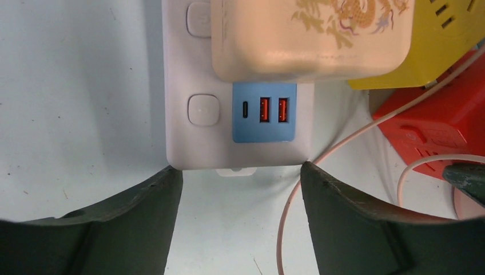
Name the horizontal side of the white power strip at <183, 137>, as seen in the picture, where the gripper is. Right.
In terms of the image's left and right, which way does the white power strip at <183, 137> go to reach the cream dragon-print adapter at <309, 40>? Right.
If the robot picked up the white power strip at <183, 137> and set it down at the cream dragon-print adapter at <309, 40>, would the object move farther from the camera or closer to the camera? Closer.
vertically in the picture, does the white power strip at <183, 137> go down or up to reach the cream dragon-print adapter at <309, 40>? Up.
